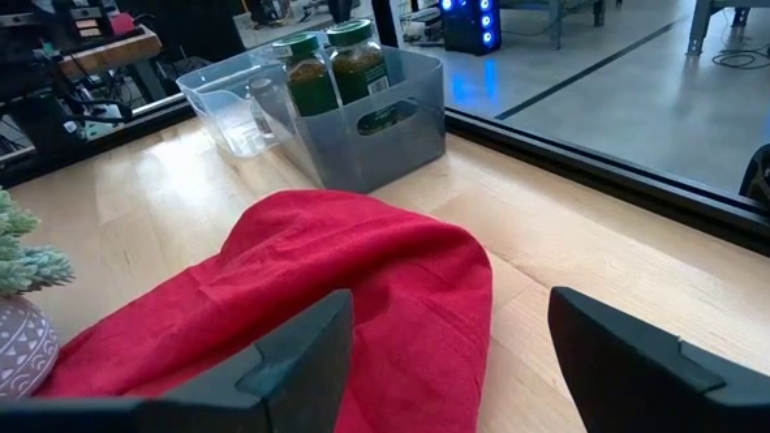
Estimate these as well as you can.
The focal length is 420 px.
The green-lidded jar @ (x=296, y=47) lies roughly 388 mm from the fingertips.
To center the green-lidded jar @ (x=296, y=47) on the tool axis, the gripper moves 129 mm left and 85 mm up.
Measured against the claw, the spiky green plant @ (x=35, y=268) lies left.
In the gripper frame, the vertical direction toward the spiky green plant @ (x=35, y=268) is down.
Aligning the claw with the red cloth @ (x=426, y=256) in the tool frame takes 5 mm left and 30 mm down.
